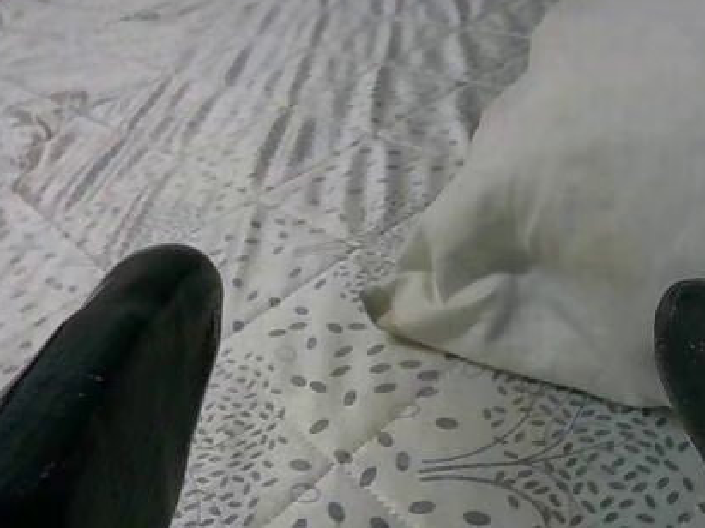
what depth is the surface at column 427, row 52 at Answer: approximately 23.8in
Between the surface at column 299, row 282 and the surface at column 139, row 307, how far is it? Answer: approximately 11.3in
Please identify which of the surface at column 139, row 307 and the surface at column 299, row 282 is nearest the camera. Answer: the surface at column 139, row 307
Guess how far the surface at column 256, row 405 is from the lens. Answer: approximately 11.9in
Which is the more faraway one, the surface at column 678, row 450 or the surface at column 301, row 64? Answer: the surface at column 301, row 64
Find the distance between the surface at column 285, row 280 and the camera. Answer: approximately 14.6in
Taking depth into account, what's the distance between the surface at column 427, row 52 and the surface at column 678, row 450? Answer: approximately 17.6in
